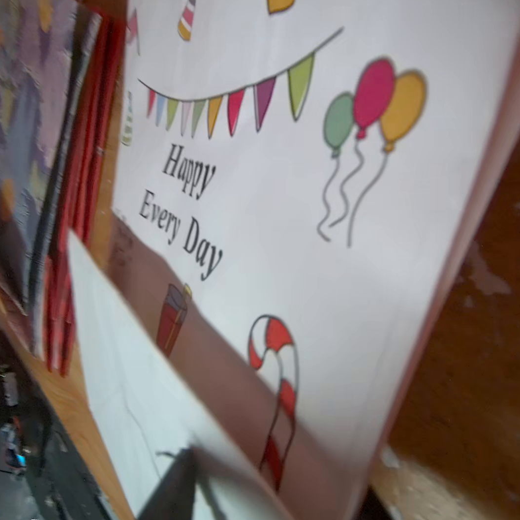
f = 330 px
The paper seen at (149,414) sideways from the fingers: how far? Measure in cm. left 3.8
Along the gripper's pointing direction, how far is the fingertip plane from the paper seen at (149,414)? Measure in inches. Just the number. 0.6
